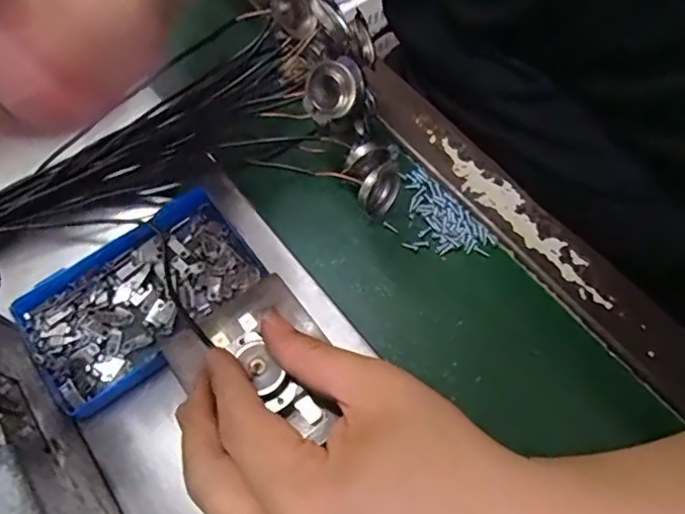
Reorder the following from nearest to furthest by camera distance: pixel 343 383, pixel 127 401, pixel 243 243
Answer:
1. pixel 343 383
2. pixel 127 401
3. pixel 243 243

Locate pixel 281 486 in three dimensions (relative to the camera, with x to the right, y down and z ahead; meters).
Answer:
(-0.019, 0.072, 0.181)

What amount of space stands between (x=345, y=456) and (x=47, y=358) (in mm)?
169

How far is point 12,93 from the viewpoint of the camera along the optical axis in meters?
0.150

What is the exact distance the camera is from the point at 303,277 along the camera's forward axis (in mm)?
304

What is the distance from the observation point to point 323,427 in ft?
0.802

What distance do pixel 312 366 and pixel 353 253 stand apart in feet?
0.363

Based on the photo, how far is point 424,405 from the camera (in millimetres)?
214

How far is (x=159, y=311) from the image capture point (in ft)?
0.960

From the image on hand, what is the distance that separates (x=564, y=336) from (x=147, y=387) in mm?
219

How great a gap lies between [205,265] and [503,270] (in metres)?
0.166

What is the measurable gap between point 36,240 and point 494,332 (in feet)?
0.849

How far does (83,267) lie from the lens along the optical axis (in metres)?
0.296

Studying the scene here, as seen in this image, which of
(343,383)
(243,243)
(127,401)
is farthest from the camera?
(243,243)

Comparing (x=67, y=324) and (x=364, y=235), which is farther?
(x=364, y=235)

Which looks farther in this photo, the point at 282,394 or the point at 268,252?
the point at 268,252

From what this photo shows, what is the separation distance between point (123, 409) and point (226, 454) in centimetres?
9.5

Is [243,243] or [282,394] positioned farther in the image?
[243,243]

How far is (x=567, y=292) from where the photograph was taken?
31.4cm

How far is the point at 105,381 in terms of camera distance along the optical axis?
0.275 m

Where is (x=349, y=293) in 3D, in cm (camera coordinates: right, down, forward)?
(0.4, 2.0, 31.8)

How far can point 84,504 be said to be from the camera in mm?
219

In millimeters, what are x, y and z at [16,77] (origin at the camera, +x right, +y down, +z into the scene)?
(-85, -47, 150)
